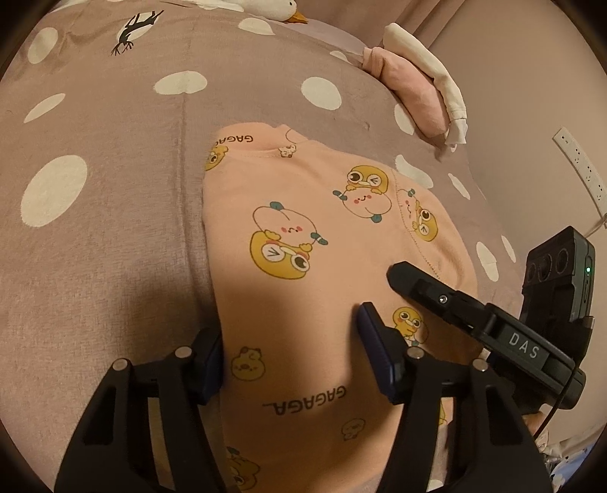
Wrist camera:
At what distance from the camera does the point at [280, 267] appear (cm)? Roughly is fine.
Roughly 11 centimeters.
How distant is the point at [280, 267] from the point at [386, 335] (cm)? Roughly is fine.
The distance is about 6 centimeters.
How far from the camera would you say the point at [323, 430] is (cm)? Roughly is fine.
The depth is 8 centimeters.
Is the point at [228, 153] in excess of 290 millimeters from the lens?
No
